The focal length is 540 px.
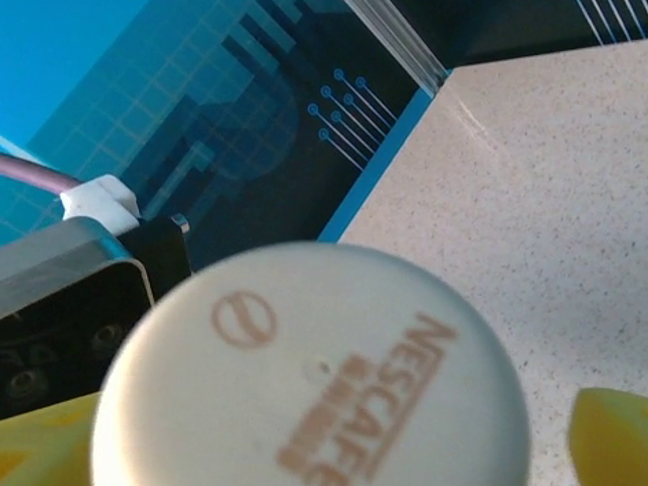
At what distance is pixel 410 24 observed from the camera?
86.2 centimetres

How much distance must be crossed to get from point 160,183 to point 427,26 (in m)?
0.482

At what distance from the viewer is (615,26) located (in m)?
0.618

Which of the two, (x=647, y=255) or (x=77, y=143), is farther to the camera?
(x=77, y=143)

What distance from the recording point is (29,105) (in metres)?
0.667

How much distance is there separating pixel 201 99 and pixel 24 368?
696 millimetres

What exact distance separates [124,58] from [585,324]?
0.632 m

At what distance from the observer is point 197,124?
76.6cm

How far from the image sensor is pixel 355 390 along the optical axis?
47mm

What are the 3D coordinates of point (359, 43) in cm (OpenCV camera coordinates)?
(5.9, -32.8, 86.6)

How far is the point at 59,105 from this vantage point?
682mm

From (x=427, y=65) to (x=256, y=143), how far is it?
33.2 cm

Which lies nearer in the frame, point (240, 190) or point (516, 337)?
point (516, 337)

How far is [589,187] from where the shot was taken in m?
0.530

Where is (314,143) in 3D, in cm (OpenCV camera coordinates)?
(-1.5, -15.9, 85.7)

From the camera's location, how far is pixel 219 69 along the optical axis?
0.768m

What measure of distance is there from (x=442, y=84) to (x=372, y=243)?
0.345 metres

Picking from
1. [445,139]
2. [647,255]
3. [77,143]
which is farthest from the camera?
[445,139]

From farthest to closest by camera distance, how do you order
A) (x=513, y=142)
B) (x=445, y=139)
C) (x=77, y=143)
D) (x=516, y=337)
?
(x=445, y=139) → (x=77, y=143) → (x=513, y=142) → (x=516, y=337)

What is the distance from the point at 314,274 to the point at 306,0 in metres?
0.847

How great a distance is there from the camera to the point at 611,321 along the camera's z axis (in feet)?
1.434

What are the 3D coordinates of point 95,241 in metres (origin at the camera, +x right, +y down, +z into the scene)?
(-0.050, 0.000, 0.121)

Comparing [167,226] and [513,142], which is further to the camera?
[513,142]
